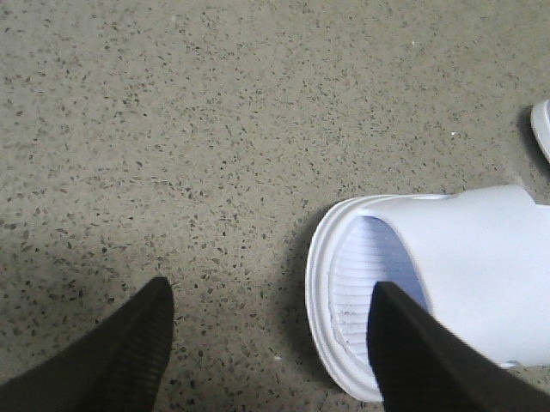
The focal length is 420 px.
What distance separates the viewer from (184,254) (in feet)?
0.64

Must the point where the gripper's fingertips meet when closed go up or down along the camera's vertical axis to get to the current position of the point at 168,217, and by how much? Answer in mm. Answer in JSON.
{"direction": "up", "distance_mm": 20}

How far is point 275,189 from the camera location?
0.752 ft

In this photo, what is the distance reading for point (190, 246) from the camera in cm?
19.8

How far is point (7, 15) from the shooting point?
211mm

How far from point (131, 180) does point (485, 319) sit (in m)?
0.17

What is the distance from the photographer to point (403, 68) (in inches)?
12.38

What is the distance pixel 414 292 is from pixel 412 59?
201 mm

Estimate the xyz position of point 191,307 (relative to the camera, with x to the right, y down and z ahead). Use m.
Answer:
(-0.037, 0.052, 0.187)

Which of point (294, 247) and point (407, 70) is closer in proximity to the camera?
point (294, 247)

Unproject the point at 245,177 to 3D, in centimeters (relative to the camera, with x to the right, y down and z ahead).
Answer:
(-1.6, -0.6, 22.5)

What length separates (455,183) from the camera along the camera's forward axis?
0.934 feet

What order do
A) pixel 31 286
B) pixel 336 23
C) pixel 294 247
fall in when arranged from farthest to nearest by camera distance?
pixel 336 23, pixel 294 247, pixel 31 286

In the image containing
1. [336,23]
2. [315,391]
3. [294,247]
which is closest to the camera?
[315,391]

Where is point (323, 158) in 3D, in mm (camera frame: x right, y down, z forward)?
(28, -18, 251)

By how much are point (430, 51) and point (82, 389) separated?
0.34 m

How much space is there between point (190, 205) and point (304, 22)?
0.16 m

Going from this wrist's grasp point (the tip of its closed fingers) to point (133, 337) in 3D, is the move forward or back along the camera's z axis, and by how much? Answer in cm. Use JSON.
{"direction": "back", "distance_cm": 3.4}

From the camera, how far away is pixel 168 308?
10.3 centimetres

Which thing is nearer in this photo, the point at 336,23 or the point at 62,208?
the point at 62,208

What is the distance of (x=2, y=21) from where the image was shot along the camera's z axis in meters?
0.21

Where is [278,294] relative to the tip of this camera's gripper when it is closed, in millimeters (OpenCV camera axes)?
(2, 18, 89)

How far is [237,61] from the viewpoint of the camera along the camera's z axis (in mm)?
257

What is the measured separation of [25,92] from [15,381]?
171mm

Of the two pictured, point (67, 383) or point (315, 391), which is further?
point (315, 391)

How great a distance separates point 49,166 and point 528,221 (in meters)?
0.23

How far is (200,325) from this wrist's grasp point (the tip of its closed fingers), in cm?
8.1
